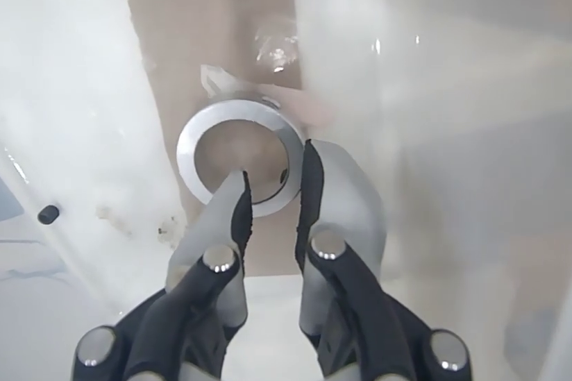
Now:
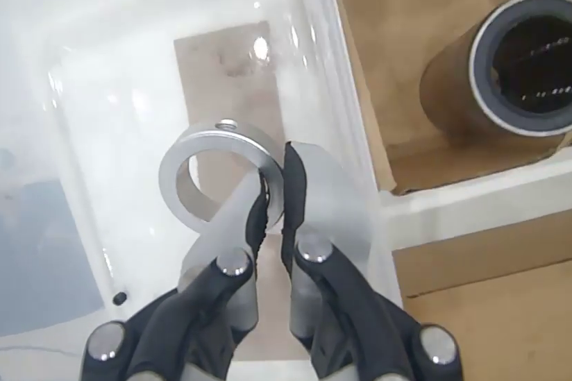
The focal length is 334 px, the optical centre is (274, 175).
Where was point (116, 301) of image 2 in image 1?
[45, 217]
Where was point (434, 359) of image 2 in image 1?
on the gripper
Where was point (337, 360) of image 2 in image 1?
on the gripper
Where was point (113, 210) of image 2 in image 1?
[4, 89]
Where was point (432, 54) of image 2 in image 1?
out of view
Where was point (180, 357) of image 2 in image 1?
on the gripper
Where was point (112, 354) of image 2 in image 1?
on the gripper
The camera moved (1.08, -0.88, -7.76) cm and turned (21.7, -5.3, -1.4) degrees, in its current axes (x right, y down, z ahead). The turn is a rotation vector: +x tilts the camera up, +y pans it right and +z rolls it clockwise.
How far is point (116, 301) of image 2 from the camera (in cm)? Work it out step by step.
Same point in image 1: (45, 217)
Lens distortion: too large to triangulate
Depth by eye: about 22.8 cm
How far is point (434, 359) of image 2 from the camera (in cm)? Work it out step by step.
Same point in image 1: it moves with the camera, so can't triangulate
Depth by eye: about 6.7 cm
